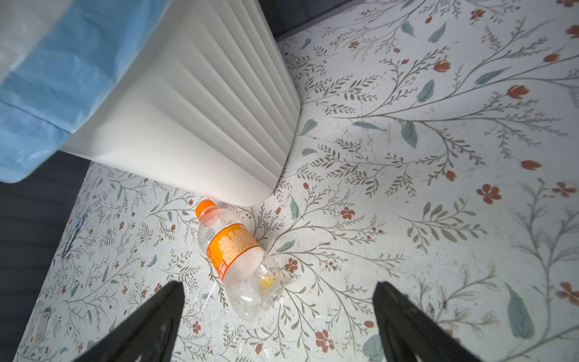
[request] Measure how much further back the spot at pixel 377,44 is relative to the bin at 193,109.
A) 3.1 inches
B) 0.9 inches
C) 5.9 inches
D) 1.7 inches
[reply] C
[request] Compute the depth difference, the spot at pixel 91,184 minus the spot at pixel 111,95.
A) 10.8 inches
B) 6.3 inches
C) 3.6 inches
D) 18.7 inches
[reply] D
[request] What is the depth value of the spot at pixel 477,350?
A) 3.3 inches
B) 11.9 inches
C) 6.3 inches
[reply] C
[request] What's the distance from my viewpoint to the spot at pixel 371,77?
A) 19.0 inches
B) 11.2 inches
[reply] B
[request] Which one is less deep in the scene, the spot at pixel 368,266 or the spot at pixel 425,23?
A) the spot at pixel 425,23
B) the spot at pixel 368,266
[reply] B
